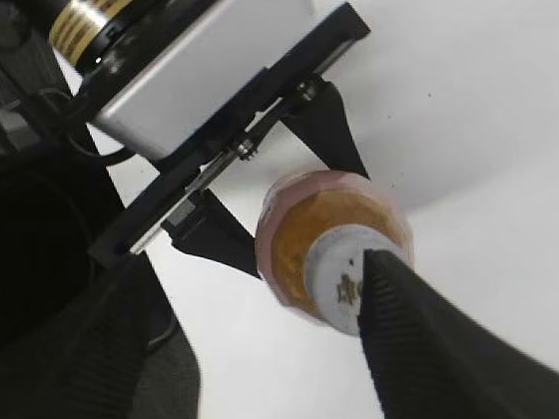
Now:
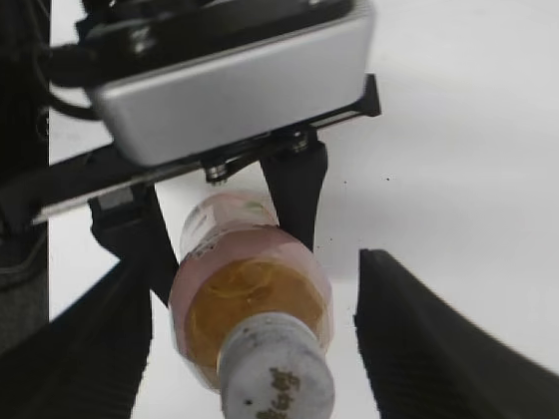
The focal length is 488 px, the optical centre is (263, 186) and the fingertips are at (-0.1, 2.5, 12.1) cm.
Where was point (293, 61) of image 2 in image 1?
[238, 15]
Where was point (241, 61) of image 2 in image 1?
[195, 36]
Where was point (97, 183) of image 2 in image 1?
[160, 206]
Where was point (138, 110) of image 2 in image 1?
[135, 115]
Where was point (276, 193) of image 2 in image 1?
[311, 143]
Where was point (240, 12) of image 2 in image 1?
[178, 3]
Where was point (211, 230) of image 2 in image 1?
[270, 200]
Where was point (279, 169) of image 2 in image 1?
[303, 121]
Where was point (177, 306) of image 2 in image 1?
[264, 269]
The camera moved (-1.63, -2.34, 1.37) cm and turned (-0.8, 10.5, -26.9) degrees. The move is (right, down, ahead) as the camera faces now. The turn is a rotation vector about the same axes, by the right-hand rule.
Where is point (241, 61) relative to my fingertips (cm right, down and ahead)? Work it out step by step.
Match in image 1: (195, 36)
Lens distortion: small
Without the rotation = (195, 36) rotated by (0.8, -10.5, 26.9) degrees = (184, -12)
Disparity in y = -12 − 61 = -73 px
Pixels from centre = -12 − 186 = -198 px
Depth = (focal length × move down − pixels from centre × move ahead) ÷ disparity = (488 × (-2.34) − (-198) × 1.37) ÷ (-73) = (-1141.92 − (-271.26)) ÷ (-73) = -870.66 ÷ (-73) = 11.9 cm
Right of the camera = (x − centre x) × depth ÷ focal length = (241 − 263) × 11.9 ÷ 488 = -0.5 cm
Down from the camera = (y − centre y) × depth ÷ focal length = (61 − 186) × 11.9 ÷ 488 = -3.0 cm
From the fingertips = (right, down, depth) − fingertips = (-0.5, -3.0, 11.9) − (-0.1, 2.5, 12.1) = (-0.4, -5.5, -0.2) cm
Would closing now pinch that exact spot? no
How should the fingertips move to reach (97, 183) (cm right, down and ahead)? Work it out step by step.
Match in image 1: (160, 206)
Lens distortion: small
Without the rotation = (160, 206) rotated by (0.8, -10.5, 26.9) degrees = (69, 127)
Disparity in y = 127 − 183 = -56 px
Pixels from centre = 127 − 186 = -59 px
Depth = (focal length × move down − pixels from centre × move ahead) ÷ disparity = (488 × (-2.34) − (-59) × 1.37) ÷ (-56) = (-1141.92 − (-80.83)) ÷ (-56) = -1061.09 ÷ (-56) = 18.9 cm
Right of the camera = (x − centre x) × depth ÷ focal length = (97 − 263) × 18.9 ÷ 488 = -6.4 cm
Down from the camera = (y − centre y) × depth ÷ focal length = (183 − 186) × 18.9 ÷ 488 = -0.1 cm
From the fingertips = (right, down, depth) − fingertips = (-6.4, -0.1, 18.9) − (-0.1, 2.5, 12.1) = (-6.3, -2.6, 6.8) cm
Would closing now pinch that exact spot? no
